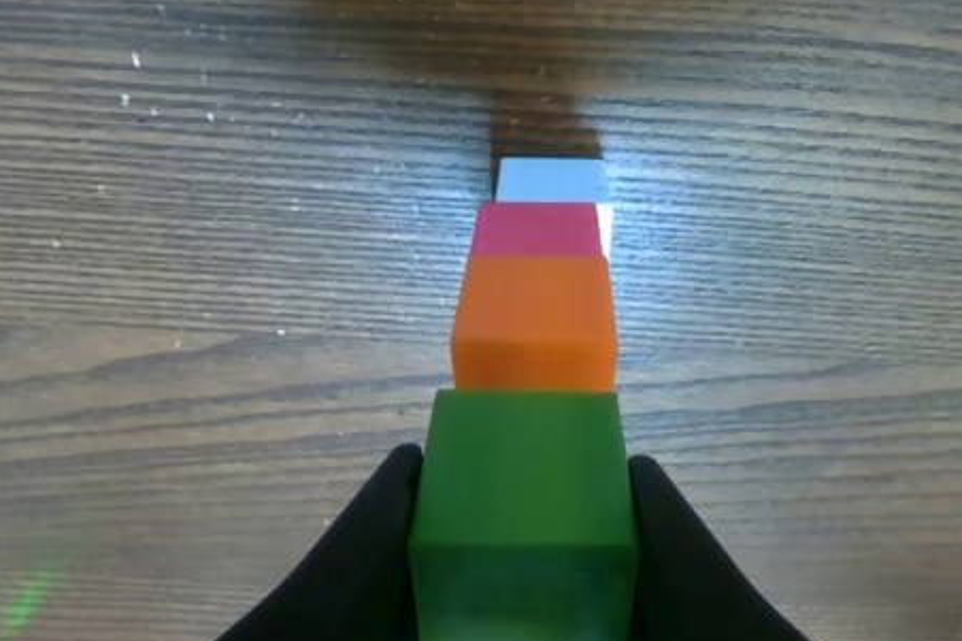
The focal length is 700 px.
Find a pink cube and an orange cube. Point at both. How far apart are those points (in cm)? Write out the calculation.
Pink cube: pixel (541, 226), depth ≈ 13.6 cm
Orange cube: pixel (535, 322), depth ≈ 11.2 cm
Offset in the image plane ≈ 1.7 cm
Depth offset = 13.6 - 11.2 = 2.4 cm
Total distance = √(offset in the image plane² + depth offset²) = √(1.7² + 2.4²) = 2.9 cm
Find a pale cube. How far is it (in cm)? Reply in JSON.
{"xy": [552, 179], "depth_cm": 16.6}
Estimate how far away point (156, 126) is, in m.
0.172
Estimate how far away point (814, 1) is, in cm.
15.3
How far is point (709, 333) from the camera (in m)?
0.200
